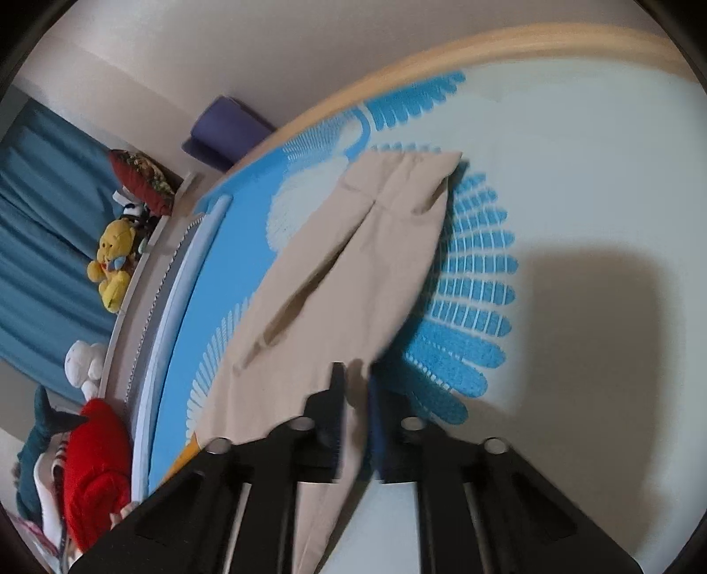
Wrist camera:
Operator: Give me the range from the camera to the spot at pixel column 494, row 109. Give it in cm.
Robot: 14.4
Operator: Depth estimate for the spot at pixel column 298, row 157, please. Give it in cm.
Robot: 33.2
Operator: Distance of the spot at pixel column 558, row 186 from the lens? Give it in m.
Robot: 0.101
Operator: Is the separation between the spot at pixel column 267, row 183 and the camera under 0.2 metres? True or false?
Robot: false
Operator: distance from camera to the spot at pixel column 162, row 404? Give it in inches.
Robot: 14.4
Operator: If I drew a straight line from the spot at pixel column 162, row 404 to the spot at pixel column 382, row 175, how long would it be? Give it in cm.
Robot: 48.7
